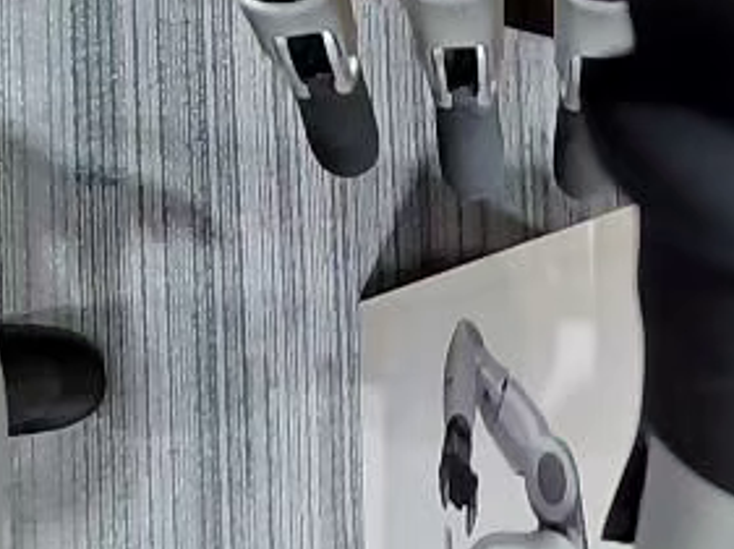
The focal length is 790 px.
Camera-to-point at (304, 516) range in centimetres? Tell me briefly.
It's roughly 61 cm from the lens.
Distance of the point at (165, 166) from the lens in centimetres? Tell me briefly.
Estimated at 65 cm.
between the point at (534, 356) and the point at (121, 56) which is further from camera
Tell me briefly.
The point at (121, 56) is more distant.
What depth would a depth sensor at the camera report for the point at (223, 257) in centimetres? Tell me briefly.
About 64 cm.
